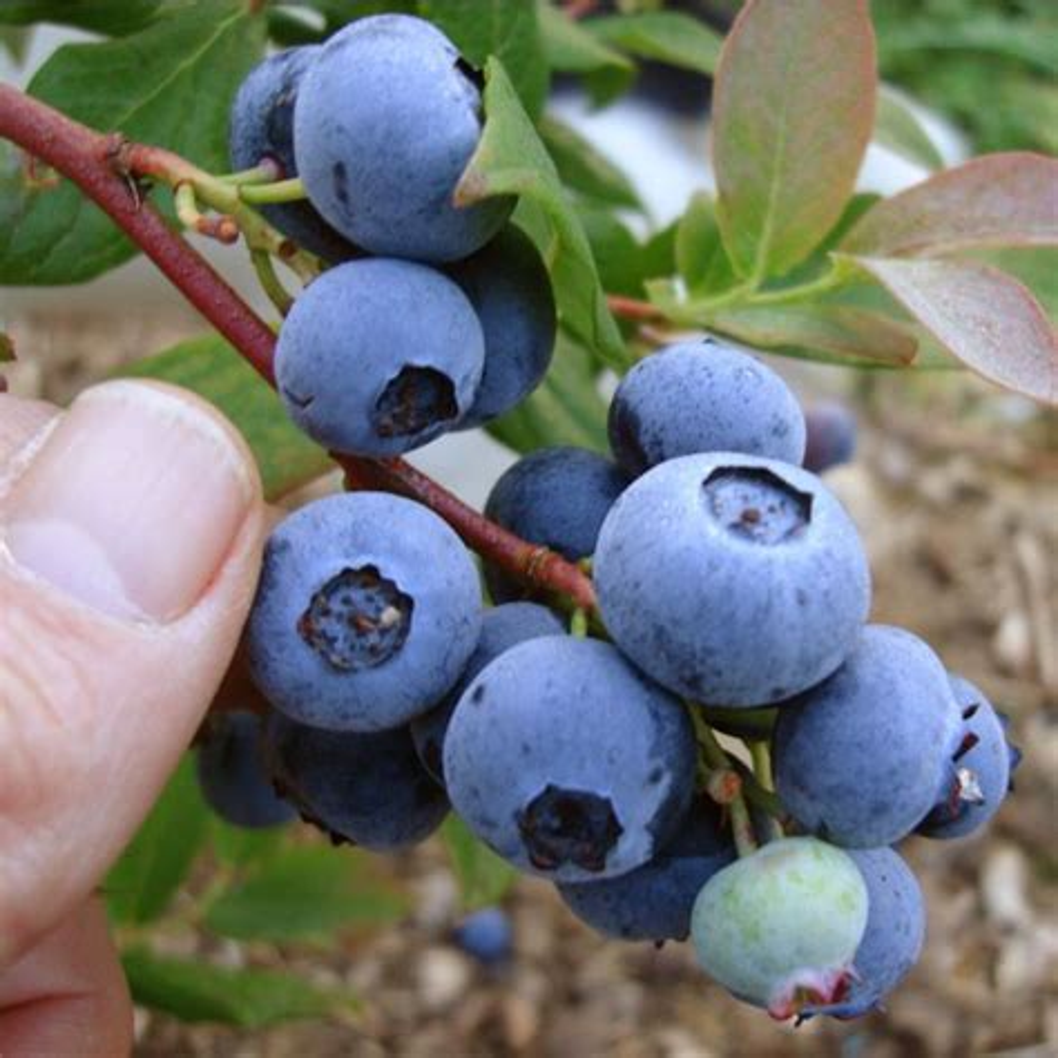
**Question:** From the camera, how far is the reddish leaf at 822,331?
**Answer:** 8.1 in.

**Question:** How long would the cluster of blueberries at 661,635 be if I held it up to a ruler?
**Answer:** 2.9 in.

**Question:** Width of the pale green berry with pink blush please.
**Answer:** 0.5 in.

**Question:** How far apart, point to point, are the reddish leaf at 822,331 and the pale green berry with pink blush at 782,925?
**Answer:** 2.5 in.

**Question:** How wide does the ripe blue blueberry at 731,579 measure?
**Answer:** 0.7 in.

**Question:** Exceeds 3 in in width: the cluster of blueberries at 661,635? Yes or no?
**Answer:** No.

